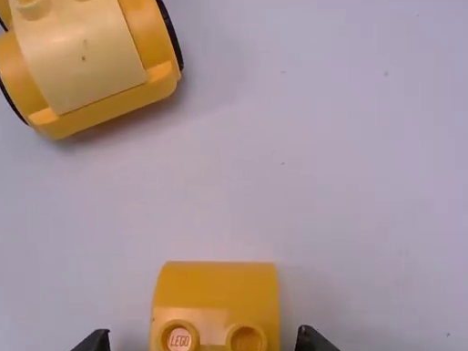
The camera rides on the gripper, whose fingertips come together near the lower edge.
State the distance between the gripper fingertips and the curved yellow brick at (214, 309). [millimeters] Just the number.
16
